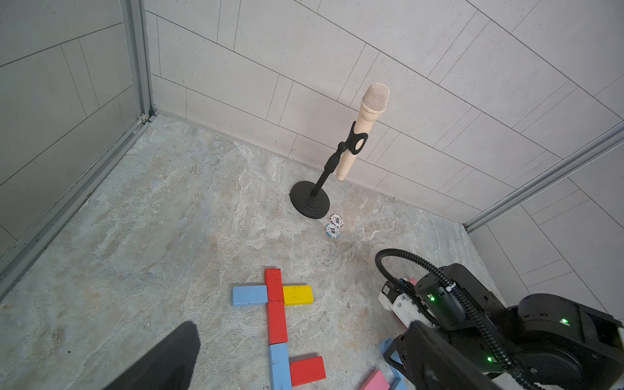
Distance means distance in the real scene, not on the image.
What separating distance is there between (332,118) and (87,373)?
2.107 ft

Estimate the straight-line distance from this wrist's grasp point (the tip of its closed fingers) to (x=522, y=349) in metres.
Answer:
0.311

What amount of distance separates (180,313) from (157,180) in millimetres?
262

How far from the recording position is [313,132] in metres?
0.643

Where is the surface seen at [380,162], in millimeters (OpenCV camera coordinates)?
(255, -124, 714)

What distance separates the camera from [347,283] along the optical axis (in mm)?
486

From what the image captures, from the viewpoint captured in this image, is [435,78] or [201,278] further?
[435,78]

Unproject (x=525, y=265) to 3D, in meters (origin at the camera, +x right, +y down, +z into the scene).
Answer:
(0.739, 0.190, 0.721)

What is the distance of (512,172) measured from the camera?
2.346 ft

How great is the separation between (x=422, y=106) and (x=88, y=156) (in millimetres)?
769

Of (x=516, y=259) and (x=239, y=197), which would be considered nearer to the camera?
(x=239, y=197)

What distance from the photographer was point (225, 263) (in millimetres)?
406

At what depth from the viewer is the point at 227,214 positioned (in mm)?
471

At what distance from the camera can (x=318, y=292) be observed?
1.457 ft

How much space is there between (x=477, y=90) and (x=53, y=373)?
35.54 inches

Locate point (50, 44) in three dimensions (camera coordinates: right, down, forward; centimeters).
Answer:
(-36.1, -21.5, 31.1)

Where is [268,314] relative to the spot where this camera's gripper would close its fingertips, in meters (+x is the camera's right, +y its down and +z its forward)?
(-0.059, 0.127, 0.280)

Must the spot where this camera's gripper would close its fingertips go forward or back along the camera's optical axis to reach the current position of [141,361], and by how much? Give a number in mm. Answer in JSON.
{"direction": "back", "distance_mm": 26}

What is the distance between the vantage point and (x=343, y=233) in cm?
57.0

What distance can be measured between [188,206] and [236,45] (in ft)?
1.165

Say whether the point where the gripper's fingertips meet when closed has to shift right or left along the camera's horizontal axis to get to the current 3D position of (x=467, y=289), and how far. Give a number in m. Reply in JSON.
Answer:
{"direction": "right", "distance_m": 0.223}

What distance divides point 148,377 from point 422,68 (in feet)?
2.157

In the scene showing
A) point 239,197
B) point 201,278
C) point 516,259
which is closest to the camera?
point 201,278

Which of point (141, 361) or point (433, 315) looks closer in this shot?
point (141, 361)

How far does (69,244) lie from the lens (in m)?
0.330

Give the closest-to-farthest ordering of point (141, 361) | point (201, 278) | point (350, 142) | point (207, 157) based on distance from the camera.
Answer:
point (141, 361)
point (201, 278)
point (350, 142)
point (207, 157)

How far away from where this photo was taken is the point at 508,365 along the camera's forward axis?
253 mm
